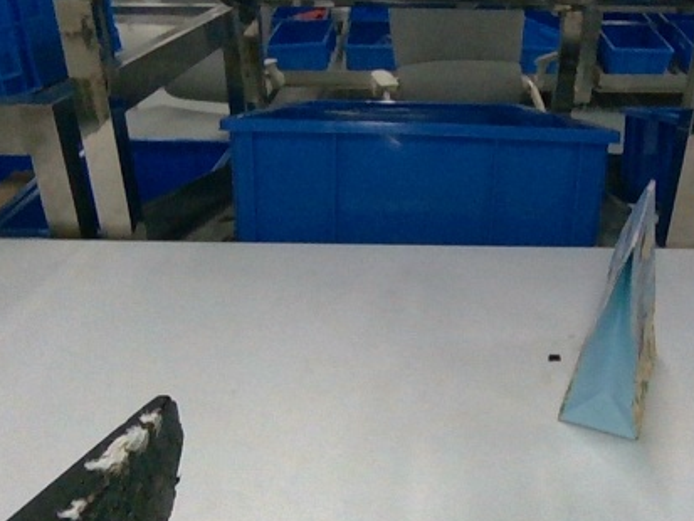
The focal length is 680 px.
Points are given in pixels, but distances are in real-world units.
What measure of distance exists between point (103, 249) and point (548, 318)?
1.607 ft

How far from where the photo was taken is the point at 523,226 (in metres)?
0.827

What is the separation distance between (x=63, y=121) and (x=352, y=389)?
46.1 cm

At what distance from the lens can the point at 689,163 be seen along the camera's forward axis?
71.9 cm

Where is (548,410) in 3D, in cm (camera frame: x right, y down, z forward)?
(15.5, 11.6, 51.3)

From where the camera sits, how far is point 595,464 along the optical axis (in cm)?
46.2

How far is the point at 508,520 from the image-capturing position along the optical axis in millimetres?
427

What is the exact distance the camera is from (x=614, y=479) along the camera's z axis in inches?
17.68

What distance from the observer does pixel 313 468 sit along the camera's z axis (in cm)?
47.7

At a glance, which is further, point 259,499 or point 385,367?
point 385,367

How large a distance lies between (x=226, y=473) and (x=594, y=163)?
563mm

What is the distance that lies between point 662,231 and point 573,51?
640 mm

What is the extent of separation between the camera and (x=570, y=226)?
82.3 cm

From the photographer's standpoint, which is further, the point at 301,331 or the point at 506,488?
the point at 301,331

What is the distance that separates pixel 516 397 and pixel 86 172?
1.849ft

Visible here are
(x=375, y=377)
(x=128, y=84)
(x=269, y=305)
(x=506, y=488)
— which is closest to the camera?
(x=506, y=488)

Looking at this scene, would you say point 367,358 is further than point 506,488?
Yes

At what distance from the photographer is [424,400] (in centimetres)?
53.5

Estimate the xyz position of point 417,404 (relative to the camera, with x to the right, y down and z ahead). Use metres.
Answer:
(0.056, 0.112, 0.531)

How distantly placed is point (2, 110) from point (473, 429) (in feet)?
2.003

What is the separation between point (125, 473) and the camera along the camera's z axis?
0.084 metres

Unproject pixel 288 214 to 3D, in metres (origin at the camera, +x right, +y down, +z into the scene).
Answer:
(-0.070, -0.057, 0.850)

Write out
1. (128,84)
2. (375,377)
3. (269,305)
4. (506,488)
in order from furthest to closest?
(128,84) → (269,305) → (375,377) → (506,488)
